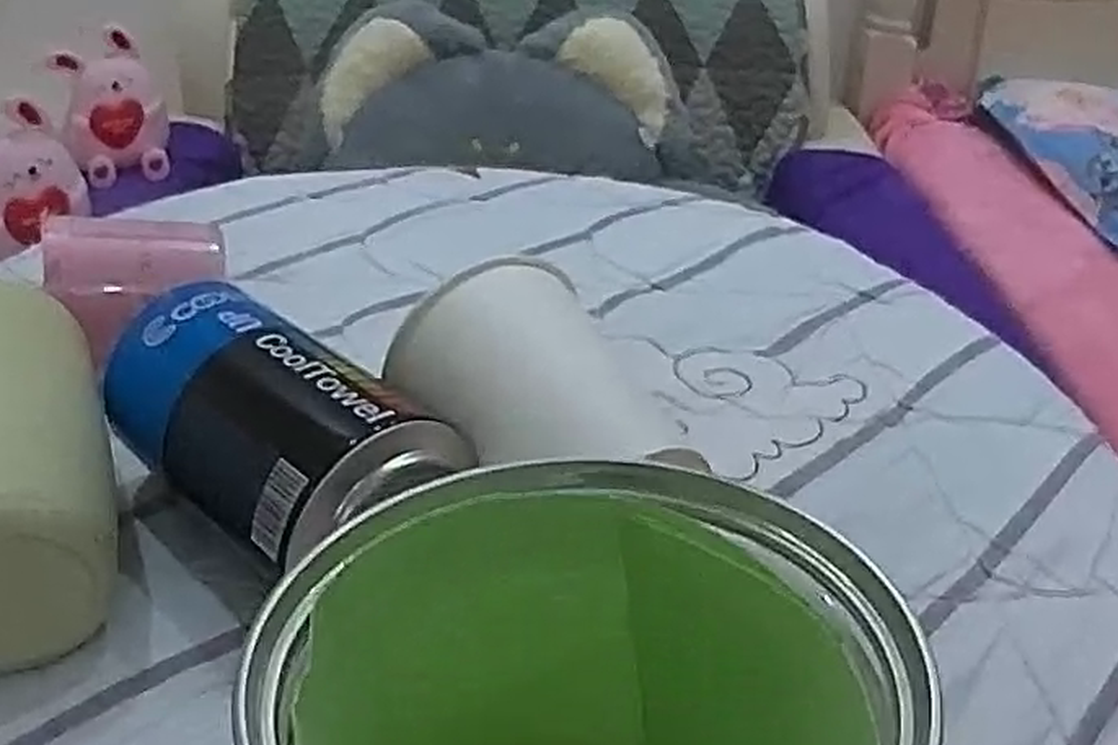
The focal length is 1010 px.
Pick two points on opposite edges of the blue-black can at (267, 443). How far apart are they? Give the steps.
Real size ~ 5.6 cm
Edges: (217, 521), (329, 349)
Apparent size = sqrt((329 - 217)**2 + (521 - 349)**2) = 205 px
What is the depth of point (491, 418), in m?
0.277
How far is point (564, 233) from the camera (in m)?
0.480
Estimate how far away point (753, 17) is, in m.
1.016
